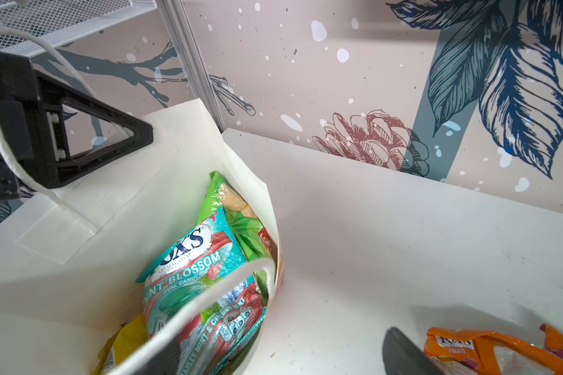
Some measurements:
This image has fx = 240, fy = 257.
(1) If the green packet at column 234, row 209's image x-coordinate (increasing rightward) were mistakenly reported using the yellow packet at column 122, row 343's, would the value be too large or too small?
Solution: Too small.
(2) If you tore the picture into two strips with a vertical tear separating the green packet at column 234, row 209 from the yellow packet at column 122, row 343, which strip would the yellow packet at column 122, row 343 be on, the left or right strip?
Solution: Left.
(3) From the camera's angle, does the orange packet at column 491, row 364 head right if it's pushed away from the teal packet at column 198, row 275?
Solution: Yes.
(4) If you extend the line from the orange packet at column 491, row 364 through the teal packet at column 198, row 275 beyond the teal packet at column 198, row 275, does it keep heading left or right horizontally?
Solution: Left.
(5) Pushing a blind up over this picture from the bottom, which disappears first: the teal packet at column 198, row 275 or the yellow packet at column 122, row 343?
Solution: The yellow packet.
